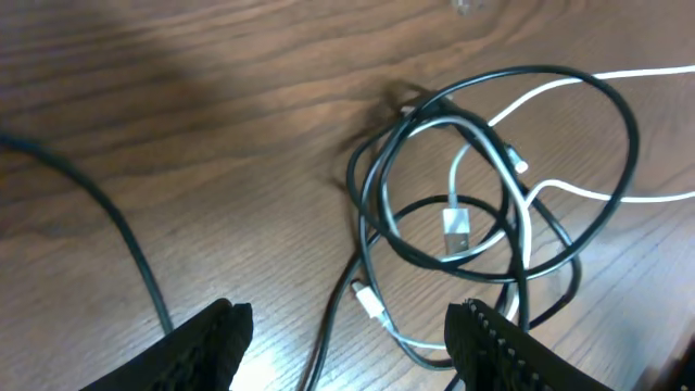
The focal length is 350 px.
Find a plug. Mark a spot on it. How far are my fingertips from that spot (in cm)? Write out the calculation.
Where the fingertips would meet: pixel (346, 321), depth: about 9.5 cm
Plug: pixel (454, 216), depth: about 18.9 cm
Forward = object depth - fingertip depth = 18.9 - 9.5 = 9.4 cm
Right of the fingertips: about 5.7 cm
Down from the fingertips: about -2.3 cm
Distance = sqrt(forward^2 + right^2 + down^2) = sqrt(9.4^2 + 5.7^2 + (-2.3)^2) = 11.2 cm
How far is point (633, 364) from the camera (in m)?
0.343
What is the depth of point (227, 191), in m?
0.195
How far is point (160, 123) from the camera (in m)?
0.184
